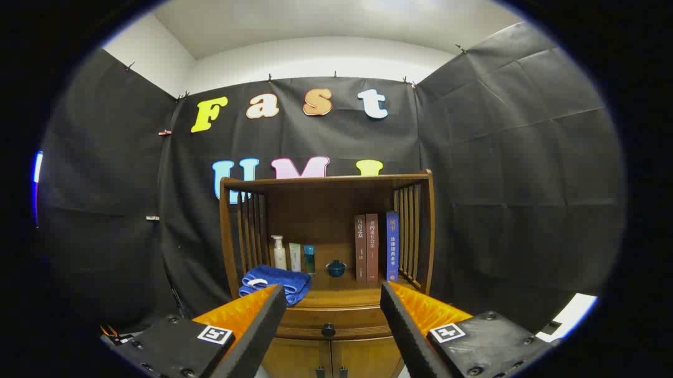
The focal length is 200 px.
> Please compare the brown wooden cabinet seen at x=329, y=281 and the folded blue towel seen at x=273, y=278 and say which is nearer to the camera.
the folded blue towel
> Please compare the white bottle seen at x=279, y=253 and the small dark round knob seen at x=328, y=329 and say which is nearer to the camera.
the small dark round knob
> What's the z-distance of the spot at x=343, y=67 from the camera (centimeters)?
156.5 cm
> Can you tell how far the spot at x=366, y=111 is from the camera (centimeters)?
142.2 cm
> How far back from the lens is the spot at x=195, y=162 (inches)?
44.8 in
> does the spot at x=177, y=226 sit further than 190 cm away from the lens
no
